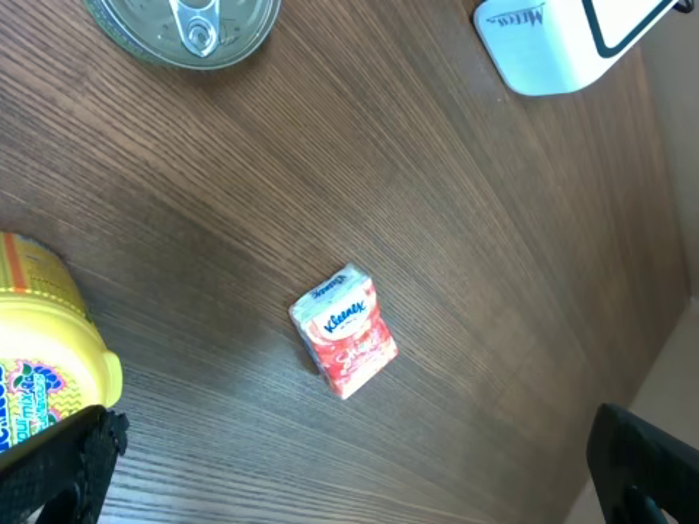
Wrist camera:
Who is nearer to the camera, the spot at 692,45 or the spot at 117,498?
the spot at 117,498
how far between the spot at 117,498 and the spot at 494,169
34.2cm
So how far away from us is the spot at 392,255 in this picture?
33.8cm
